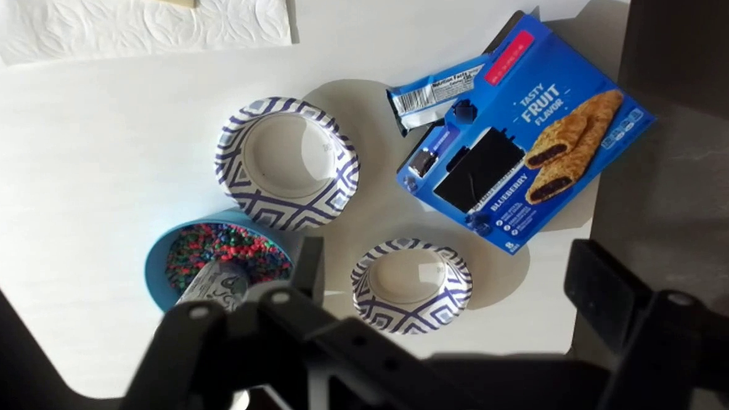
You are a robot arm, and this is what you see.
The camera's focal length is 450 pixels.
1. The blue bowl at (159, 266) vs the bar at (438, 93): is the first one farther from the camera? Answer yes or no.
yes
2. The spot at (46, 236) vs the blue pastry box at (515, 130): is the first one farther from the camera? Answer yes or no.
yes
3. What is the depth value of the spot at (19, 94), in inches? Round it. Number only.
18
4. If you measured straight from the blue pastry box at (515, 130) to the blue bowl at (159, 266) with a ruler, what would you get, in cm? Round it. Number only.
41
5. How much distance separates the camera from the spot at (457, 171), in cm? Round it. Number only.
45
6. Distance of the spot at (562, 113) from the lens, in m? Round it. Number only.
0.42
